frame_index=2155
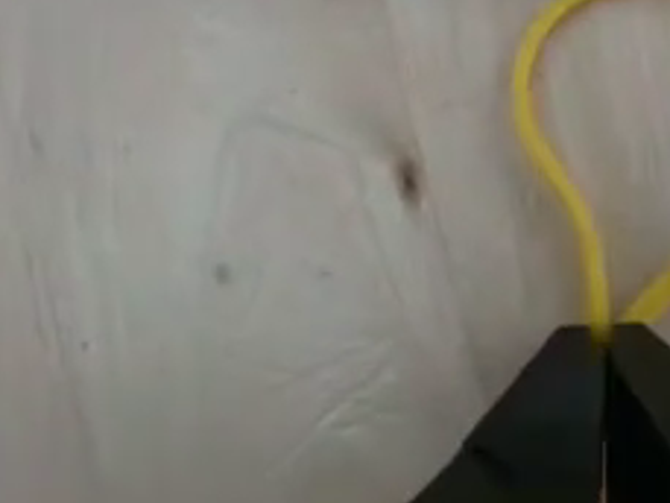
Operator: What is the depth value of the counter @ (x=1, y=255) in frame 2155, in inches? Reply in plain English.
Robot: In camera coordinates, the counter @ (x=1, y=255) in frame 2155 has a depth of 4.6 inches.
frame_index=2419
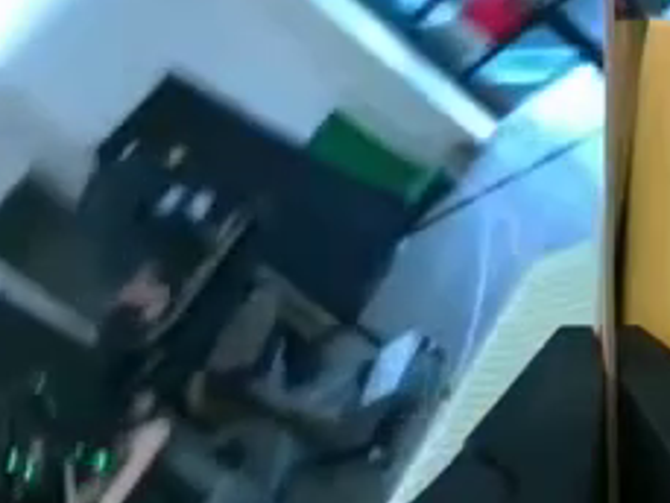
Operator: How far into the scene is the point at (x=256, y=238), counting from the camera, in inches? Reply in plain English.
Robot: The point at (x=256, y=238) sits 155.0 inches from the camera.
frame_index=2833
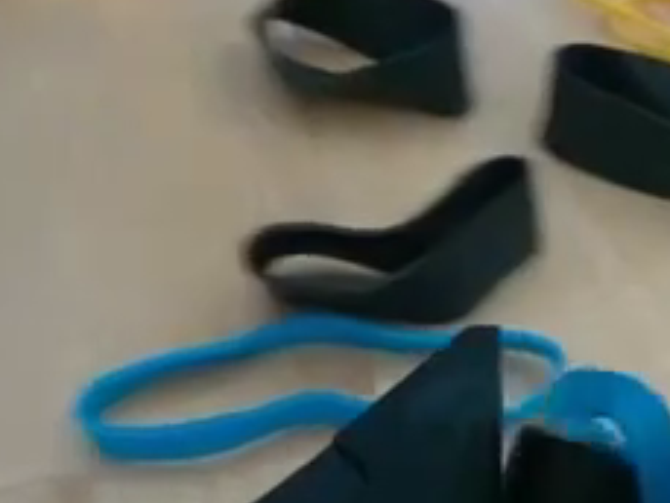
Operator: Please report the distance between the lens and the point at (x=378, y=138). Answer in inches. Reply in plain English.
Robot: From the lens, the point at (x=378, y=138) is about 8.4 inches away.
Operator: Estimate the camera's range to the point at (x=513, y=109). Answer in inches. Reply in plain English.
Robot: The point at (x=513, y=109) has a depth from the camera of 8.7 inches.
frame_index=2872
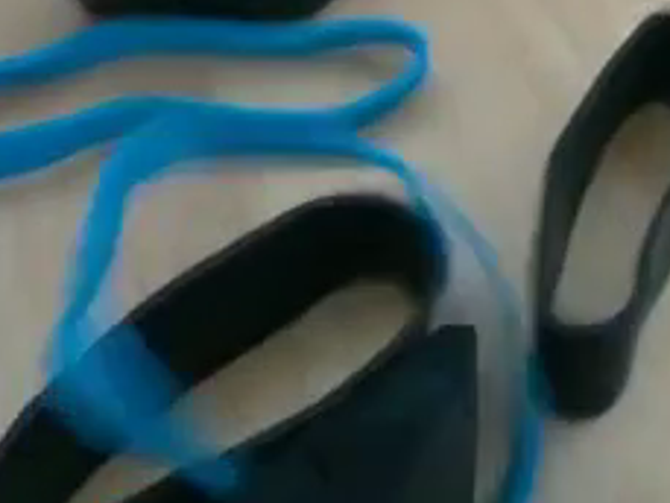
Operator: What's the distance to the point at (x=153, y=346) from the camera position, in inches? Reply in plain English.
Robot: The camera sees the point at (x=153, y=346) at a depth of 4.7 inches.
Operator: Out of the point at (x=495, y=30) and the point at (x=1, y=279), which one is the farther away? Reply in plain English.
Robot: Of the two, the point at (x=495, y=30) and the point at (x=1, y=279), the farther is the point at (x=495, y=30).
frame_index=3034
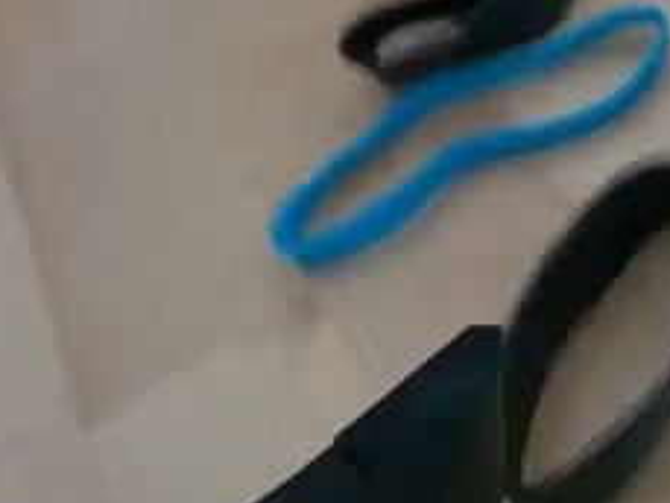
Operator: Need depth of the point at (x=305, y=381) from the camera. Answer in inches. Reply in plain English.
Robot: The scene depth at the point at (x=305, y=381) is 6.4 inches.
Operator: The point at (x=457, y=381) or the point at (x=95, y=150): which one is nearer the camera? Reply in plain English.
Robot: Of the point at (x=457, y=381) and the point at (x=95, y=150), the one in front from the camera's view is the point at (x=457, y=381).
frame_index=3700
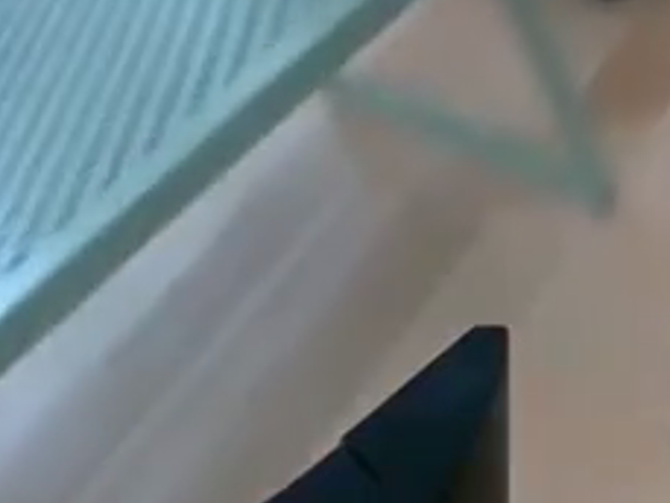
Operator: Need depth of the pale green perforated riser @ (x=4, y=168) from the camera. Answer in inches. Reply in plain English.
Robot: Seen from the camera, the pale green perforated riser @ (x=4, y=168) lies at a depth of 12.4 inches.
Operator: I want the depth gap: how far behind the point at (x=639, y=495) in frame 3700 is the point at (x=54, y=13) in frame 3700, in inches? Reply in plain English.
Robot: The range offset of the point at (x=54, y=13) in frame 3700 beyond the point at (x=639, y=495) in frame 3700 is 2.9 inches.
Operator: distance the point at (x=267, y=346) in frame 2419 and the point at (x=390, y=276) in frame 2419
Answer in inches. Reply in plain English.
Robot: Between the point at (x=267, y=346) in frame 2419 and the point at (x=390, y=276) in frame 2419, the distance is 24.7 inches.
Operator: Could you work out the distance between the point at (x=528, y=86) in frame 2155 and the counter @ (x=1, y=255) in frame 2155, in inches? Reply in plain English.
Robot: Going straight from the point at (x=528, y=86) in frame 2155 to the counter @ (x=1, y=255) in frame 2155 covers 2.5 inches.
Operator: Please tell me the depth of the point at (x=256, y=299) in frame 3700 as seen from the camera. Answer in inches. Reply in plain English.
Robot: The point at (x=256, y=299) in frame 3700 lies at roughly 18.1 inches from the camera.
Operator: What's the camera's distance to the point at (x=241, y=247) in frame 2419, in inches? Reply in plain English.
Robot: The z-distance from the camera to the point at (x=241, y=247) in frame 2419 is 154.4 inches.
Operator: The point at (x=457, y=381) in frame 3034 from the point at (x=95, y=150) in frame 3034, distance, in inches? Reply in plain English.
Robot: Going straight from the point at (x=457, y=381) in frame 3034 to the point at (x=95, y=150) in frame 3034 covers 5.7 inches.
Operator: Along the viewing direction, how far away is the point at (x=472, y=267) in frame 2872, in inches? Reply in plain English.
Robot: The distance from the camera to the point at (x=472, y=267) in frame 2872 is 5.1 inches.
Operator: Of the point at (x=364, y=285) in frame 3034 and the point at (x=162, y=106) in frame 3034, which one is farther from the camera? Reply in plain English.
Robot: Measured from the camera, the farther of the point at (x=162, y=106) in frame 3034 and the point at (x=364, y=285) in frame 3034 is the point at (x=162, y=106) in frame 3034.
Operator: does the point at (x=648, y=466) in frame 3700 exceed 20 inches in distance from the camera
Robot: No.
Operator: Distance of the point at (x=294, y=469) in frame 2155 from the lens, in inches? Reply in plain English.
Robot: The image puts the point at (x=294, y=469) in frame 2155 at a depth of 4.3 inches.
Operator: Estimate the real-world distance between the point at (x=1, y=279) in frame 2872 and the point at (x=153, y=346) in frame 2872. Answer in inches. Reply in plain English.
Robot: The real-world distance between the point at (x=1, y=279) in frame 2872 and the point at (x=153, y=346) in frame 2872 is approximately 1.0 inches.
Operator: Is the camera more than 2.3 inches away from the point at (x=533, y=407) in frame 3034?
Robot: Yes.
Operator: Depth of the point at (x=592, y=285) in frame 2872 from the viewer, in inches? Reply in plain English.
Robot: In camera coordinates, the point at (x=592, y=285) in frame 2872 has a depth of 5.0 inches.
